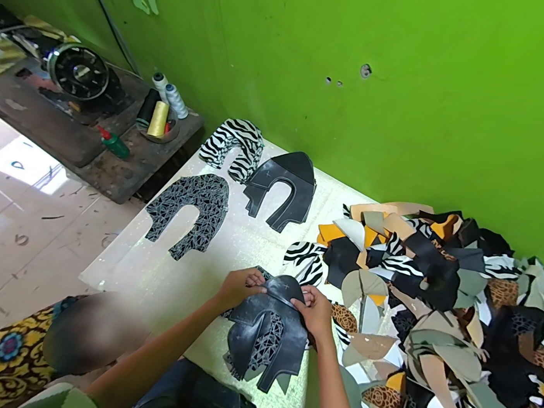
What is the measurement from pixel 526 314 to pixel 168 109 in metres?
0.986

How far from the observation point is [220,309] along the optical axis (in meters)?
0.459

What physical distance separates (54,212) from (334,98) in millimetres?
1714

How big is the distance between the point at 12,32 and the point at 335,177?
3.222 feet

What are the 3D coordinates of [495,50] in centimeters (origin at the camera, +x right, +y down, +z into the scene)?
(28.4, -19.6, 29.2)

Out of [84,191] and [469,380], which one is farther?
[84,191]

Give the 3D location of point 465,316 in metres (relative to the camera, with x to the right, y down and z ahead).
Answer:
(0.407, 0.237, 0.484)

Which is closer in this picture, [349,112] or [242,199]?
[349,112]

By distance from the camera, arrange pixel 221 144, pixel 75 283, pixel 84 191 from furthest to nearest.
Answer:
pixel 84 191, pixel 75 283, pixel 221 144

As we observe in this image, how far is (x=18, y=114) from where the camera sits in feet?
2.398

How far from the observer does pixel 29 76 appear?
0.779 meters

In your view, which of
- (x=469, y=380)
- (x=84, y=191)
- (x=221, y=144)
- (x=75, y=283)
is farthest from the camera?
(x=84, y=191)

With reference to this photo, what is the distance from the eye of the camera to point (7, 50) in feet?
2.669

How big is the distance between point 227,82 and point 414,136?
19.67 inches

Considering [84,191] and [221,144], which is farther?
[84,191]

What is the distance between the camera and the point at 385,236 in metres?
0.601

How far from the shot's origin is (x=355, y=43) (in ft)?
1.238

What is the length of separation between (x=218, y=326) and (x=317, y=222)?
1.193 ft

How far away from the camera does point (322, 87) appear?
0.481 meters

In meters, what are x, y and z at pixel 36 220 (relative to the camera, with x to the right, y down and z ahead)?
(-1.360, 0.097, 1.329)

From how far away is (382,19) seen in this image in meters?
0.332

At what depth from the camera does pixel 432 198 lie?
1.810ft

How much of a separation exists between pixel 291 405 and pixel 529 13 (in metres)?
0.724
